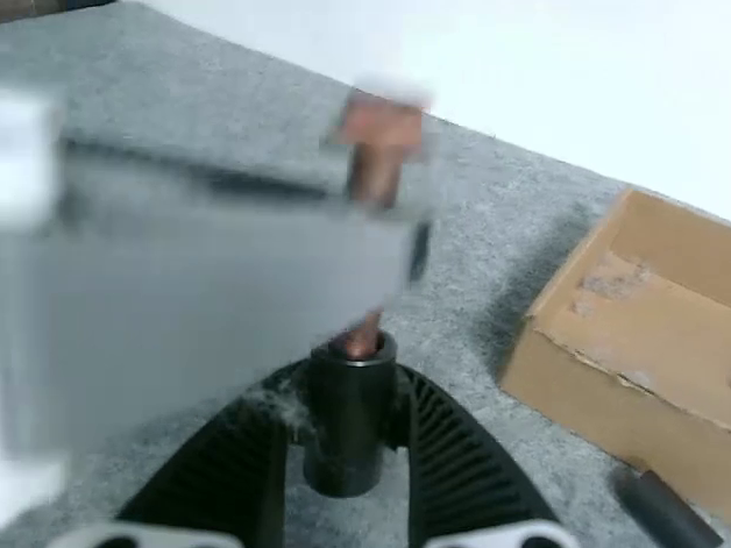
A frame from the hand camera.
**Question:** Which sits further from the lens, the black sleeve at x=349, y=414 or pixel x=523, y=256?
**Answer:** pixel x=523, y=256

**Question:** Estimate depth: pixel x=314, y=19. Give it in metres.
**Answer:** 0.532 meters

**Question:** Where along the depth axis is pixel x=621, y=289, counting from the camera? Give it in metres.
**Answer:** 0.321 meters

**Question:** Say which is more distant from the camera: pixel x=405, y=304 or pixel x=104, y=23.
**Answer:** pixel x=104, y=23

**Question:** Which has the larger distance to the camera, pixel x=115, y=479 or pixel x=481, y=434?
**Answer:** pixel x=115, y=479

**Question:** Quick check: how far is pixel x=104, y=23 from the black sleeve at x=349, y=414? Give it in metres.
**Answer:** 0.660 meters

